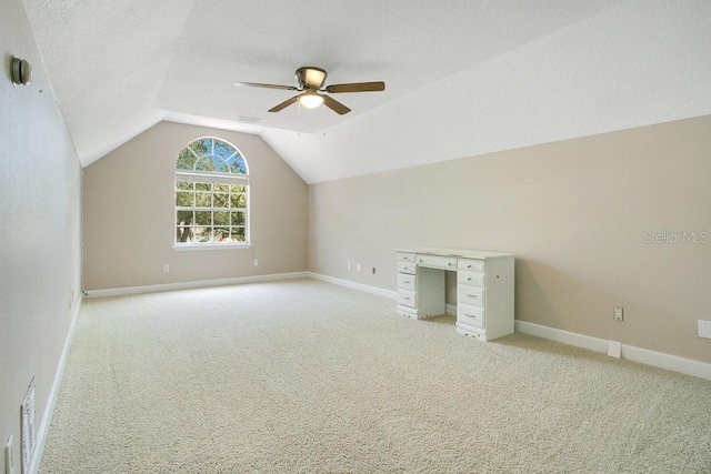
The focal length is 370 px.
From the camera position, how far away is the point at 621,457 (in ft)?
5.87

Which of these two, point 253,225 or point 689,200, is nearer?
point 689,200

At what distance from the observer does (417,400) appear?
2.39 metres

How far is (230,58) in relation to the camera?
10.2ft

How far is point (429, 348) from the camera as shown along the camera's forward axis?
3410mm

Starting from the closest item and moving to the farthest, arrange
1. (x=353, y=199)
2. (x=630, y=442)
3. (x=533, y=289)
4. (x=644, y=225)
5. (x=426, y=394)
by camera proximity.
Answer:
(x=630, y=442)
(x=426, y=394)
(x=644, y=225)
(x=533, y=289)
(x=353, y=199)

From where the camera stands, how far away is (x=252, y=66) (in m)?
3.28

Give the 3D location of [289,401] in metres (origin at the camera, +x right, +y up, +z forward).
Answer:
(-0.42, -1.05, 2.38)

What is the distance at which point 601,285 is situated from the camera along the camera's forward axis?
10.8 feet

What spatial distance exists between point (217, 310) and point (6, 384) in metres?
3.66

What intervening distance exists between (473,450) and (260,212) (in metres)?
6.04

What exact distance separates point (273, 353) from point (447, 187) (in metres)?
2.92

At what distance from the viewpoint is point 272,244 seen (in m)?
7.32

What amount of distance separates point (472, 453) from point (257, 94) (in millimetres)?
3774

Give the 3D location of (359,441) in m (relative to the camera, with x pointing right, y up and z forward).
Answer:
(0.02, -1.06, 1.93)

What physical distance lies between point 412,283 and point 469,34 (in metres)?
2.68

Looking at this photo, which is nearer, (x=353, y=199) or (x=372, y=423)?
(x=372, y=423)

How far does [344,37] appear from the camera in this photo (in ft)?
8.99

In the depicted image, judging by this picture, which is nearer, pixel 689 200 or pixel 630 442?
pixel 630 442

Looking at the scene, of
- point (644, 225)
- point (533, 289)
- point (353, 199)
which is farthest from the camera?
point (353, 199)

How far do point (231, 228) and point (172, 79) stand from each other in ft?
12.4

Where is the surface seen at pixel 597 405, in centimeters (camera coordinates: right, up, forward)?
(149, -104, 229)

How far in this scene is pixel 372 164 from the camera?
18.9ft
